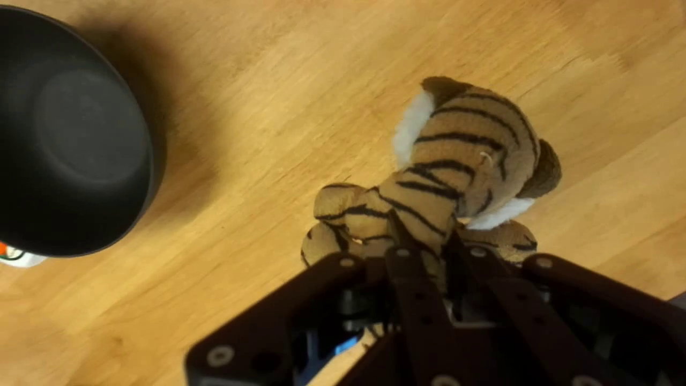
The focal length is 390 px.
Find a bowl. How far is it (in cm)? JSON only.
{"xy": [91, 126], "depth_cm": 32.3}
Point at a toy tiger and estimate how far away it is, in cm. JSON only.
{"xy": [471, 145], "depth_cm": 14.1}
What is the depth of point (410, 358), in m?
0.075
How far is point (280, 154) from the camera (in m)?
0.326
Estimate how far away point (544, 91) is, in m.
0.298
